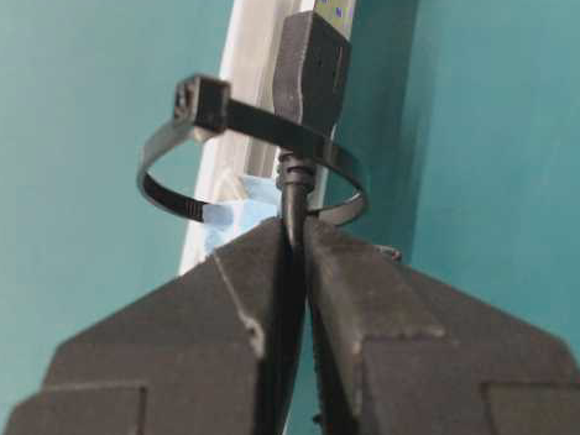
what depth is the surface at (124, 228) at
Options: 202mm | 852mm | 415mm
202mm

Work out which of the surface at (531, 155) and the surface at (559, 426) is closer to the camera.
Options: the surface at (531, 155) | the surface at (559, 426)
the surface at (559, 426)

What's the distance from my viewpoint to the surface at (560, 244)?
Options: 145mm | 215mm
215mm

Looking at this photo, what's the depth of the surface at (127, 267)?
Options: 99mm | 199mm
199mm

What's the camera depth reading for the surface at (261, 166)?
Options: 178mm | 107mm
178mm

